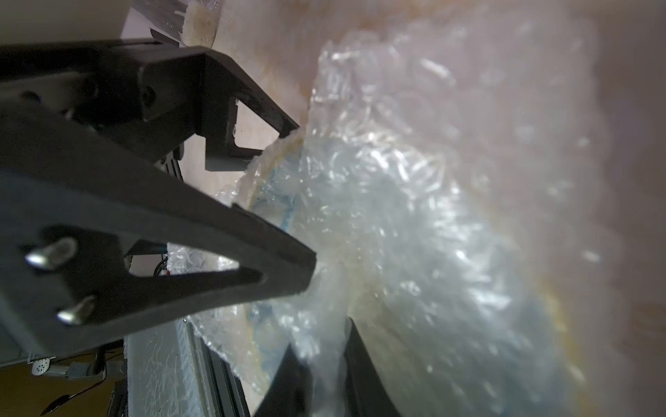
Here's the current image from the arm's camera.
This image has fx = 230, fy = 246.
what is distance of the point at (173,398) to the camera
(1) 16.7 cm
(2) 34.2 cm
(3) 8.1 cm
(2)
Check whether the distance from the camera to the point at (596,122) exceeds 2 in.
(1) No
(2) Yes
(2)
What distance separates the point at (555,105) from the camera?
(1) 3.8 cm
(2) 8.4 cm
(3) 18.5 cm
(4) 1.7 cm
(2)
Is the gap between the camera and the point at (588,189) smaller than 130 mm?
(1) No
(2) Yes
(2)
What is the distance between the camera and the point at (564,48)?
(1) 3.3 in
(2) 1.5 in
(1)
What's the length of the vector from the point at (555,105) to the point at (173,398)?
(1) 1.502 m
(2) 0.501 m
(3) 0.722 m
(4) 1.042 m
(2)
